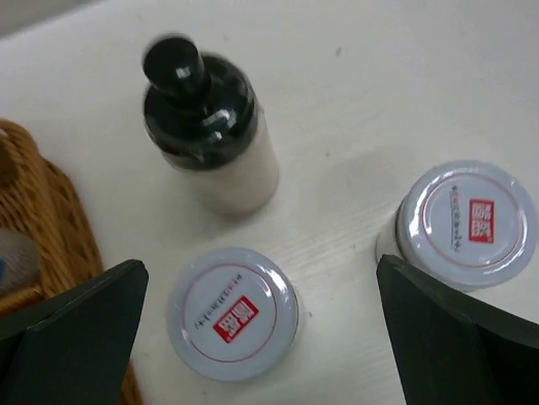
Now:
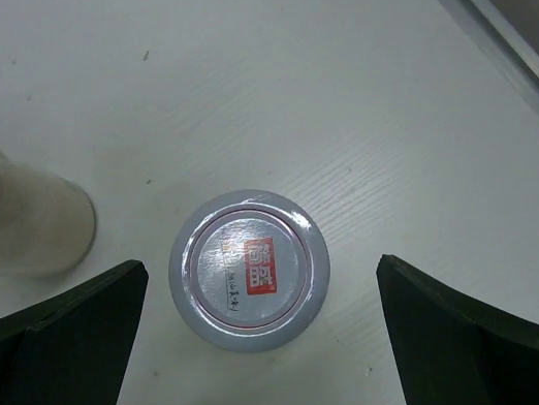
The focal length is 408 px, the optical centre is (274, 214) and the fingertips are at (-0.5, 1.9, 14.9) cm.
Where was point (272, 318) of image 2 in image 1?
[488, 262]
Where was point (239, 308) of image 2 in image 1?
[460, 249]
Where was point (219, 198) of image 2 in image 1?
[442, 166]
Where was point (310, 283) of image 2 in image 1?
[522, 242]
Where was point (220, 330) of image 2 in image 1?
[444, 263]
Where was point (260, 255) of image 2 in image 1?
[482, 212]
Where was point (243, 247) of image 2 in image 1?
[468, 204]
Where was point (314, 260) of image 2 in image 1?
[528, 224]
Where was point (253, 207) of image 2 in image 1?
[479, 174]
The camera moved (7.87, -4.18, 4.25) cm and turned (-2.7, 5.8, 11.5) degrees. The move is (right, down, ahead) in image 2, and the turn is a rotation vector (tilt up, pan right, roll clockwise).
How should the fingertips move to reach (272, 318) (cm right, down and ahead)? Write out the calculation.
In image 1: (488, 262)
Lens distortion: small
Corrected for the turn = (488, 262) rotated by (2.7, -5.8, -11.5) degrees = (441, 204)
Shift in x = 441 - 272 = 169 px
Pixels from centre = 441 - 274 = 167 px
Depth = (focal length * move right - pixels from centre * move ahead) / shift = (408 * 7.87 - 167 * 4.25) / 169 = (3210.96 - 709.75) / 169 = 2501.21 / 169 = 14.8 cm
Right of the camera = (x - centre x) * depth / focal length = (272 - 274) * 14.8 / 408 = -0.1 cm
Down from the camera = (y - centre y) * depth / focal length = (318 - 214) * 14.8 / 408 = 3.8 cm
Offset = (right, down, depth) - fingertips = (-0.1, 3.8, 14.8) - (-0.5, 1.9, 14.9) = (0.4, 1.9, -0.1) cm
If I closed now, would that point be between the fingertips? maybe
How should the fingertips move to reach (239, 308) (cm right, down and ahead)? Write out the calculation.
In image 1: (460, 249)
Lens distortion: small
Corrected for the turn = (460, 249) rotated by (2.7, -5.8, -11.5) degrees = (413, 197)
Shift in x = 413 - 239 = 174 px
Pixels from centre = 413 - 274 = 139 px
Depth = (focal length * move right - pixels from centre * move ahead) / shift = (408 * 7.87 - 139 * 4.25) / 174 = (3210.96 - 590.75) / 174 = 2620.21 / 174 = 15.1 cm
Right of the camera = (x - centre x) * depth / focal length = (239 - 274) * 15.1 / 408 = -1.3 cm
Down from the camera = (y - centre y) * depth / focal length = (308 - 214) * 15.1 / 408 = 3.5 cm
Offset = (right, down, depth) - fingertips = (-1.3, 3.5, 15.1) - (-0.5, 1.9, 14.9) = (-0.8, 1.6, 0.2) cm
If I closed now, would that point be between the fingertips? maybe
